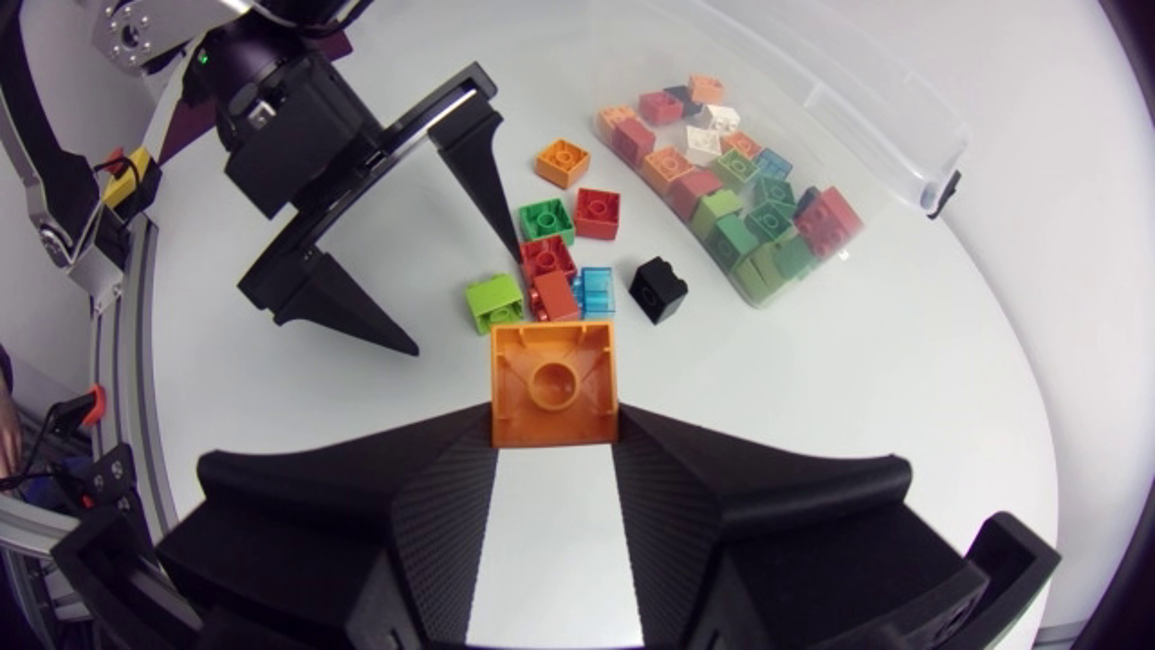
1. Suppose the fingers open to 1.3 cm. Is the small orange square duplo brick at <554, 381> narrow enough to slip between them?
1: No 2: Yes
1
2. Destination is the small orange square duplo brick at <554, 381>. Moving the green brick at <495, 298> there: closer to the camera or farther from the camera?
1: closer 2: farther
1
